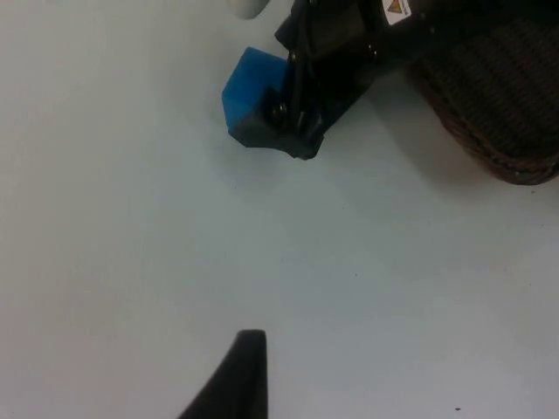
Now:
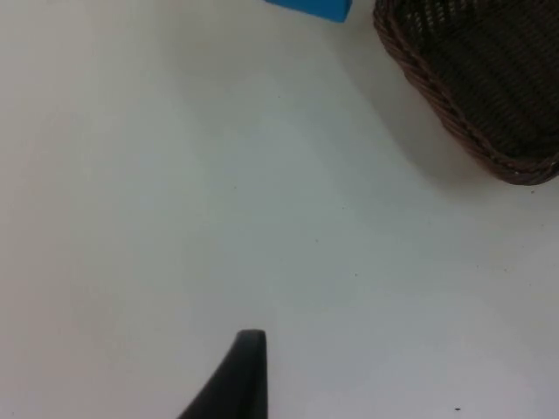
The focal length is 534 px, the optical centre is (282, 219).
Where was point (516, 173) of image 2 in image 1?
[517, 173]
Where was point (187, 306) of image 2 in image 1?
[186, 307]
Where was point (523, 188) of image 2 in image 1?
[523, 188]
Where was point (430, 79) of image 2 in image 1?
[430, 79]
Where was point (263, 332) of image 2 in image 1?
[263, 332]
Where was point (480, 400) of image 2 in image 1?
[480, 400]
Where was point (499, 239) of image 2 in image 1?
[499, 239]
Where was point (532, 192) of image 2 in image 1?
[532, 192]
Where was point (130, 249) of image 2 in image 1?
[129, 249]
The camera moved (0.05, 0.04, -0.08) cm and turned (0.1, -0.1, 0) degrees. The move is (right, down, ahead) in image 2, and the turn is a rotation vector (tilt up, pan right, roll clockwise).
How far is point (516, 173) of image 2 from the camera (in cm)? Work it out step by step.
Match in image 1: (517, 173)
Lens distortion: small
With the camera's turn undone = (517, 173) rotated by (-0.1, 0.1, 0) degrees = (518, 174)
Shift in x = 518 - 516 = 2 px, too small to triangulate
Depth by eye ~ 36.9 cm
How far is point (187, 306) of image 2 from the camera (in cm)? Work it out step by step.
Match in image 1: (186, 307)
Lens distortion: small
With the camera's turn undone = (186, 307) rotated by (-0.1, 0.1, 0) degrees = (187, 308)
Shift in y = 308 - 306 = 2 px, too small to triangulate
Depth by eye ~ 39.8 cm
